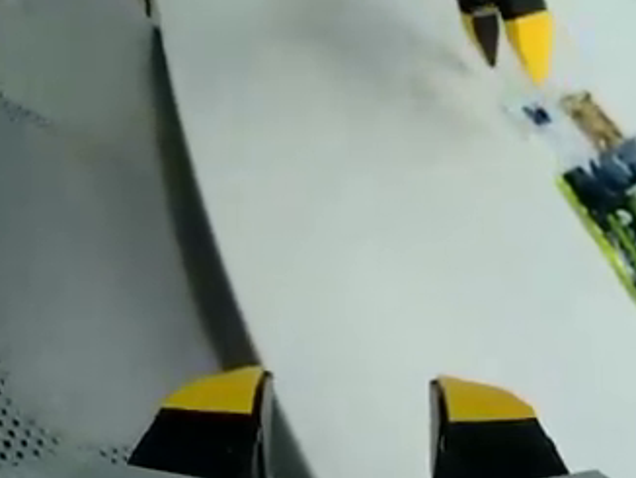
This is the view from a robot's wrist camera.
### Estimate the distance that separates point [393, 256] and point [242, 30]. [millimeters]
203 mm

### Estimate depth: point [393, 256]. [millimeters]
213 mm

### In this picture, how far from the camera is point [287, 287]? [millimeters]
198 mm

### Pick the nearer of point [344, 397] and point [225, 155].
point [344, 397]

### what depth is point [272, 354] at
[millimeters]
182 mm

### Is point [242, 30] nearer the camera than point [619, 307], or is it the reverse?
point [619, 307]

